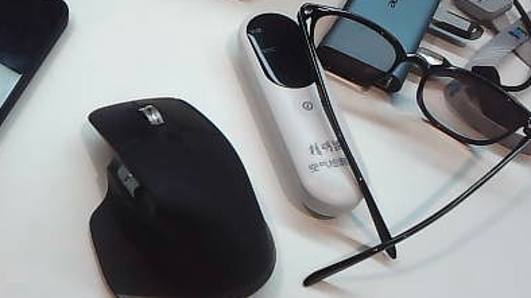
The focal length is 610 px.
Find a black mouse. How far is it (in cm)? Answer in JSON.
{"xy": [178, 225], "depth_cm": 26.2}
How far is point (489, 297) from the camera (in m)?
0.300
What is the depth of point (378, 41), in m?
0.370
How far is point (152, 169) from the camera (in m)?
0.270
